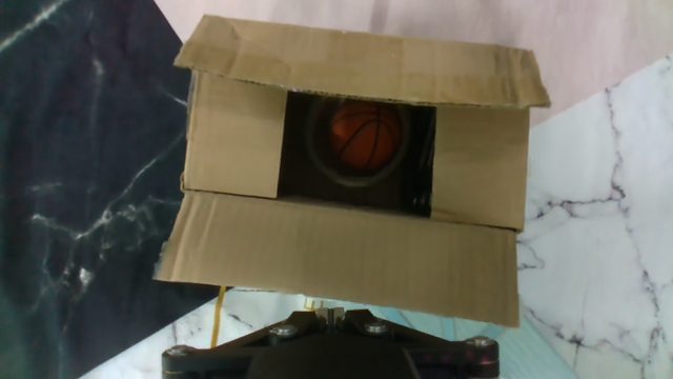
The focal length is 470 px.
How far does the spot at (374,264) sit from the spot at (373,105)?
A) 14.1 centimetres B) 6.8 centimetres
A)
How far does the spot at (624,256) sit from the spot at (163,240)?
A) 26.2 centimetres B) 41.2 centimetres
B)
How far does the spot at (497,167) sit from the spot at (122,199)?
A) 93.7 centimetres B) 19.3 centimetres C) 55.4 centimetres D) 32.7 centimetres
D)
